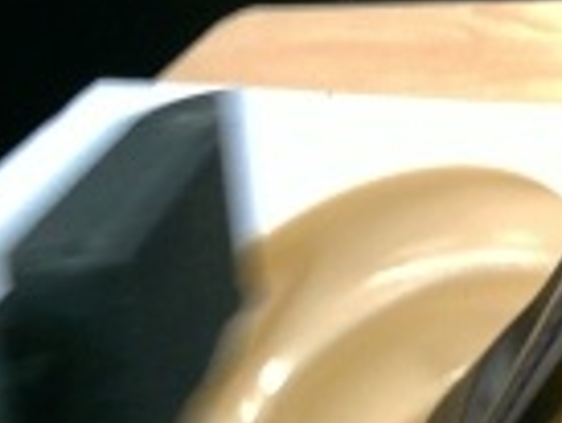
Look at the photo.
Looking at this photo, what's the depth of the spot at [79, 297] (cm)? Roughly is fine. 8 centimetres.
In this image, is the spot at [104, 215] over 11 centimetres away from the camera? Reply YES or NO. NO.
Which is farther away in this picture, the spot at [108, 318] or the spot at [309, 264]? The spot at [309, 264].
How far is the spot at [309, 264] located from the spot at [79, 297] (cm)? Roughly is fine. 9 centimetres.
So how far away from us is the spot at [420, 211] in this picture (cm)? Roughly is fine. 15 centimetres.
